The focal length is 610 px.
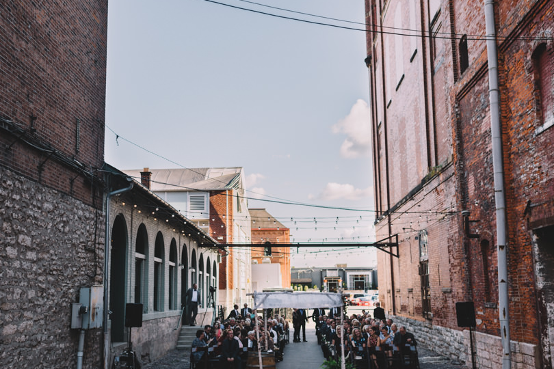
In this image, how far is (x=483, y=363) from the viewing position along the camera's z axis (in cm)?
1481

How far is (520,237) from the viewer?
42.2 feet

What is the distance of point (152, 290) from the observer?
19.1 m

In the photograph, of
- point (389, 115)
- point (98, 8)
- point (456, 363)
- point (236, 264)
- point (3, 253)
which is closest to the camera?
point (3, 253)

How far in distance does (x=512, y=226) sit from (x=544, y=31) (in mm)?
4043

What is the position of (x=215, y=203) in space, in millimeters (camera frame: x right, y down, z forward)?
(-3837, 1178, 38298)

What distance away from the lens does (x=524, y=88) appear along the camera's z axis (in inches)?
494

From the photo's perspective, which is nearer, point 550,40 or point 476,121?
point 550,40

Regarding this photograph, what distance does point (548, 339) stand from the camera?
38.9 feet

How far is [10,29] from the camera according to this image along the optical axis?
949 centimetres

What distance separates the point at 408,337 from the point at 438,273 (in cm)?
464

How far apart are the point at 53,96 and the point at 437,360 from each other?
1363 centimetres

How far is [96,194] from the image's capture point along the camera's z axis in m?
13.4

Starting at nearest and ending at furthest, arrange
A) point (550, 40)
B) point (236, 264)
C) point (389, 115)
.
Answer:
point (550, 40), point (389, 115), point (236, 264)

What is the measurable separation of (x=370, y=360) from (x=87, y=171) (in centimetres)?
867

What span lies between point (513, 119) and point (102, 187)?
907cm

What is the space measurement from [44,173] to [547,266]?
9538 millimetres

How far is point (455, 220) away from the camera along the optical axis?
1742cm

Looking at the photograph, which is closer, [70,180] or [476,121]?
[70,180]

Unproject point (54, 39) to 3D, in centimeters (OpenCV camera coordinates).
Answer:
(-413, -268, 1121)

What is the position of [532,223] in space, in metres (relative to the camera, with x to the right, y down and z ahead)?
(5.01, 0.77, 12.25)

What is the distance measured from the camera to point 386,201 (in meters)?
31.2

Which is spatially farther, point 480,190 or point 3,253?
point 480,190
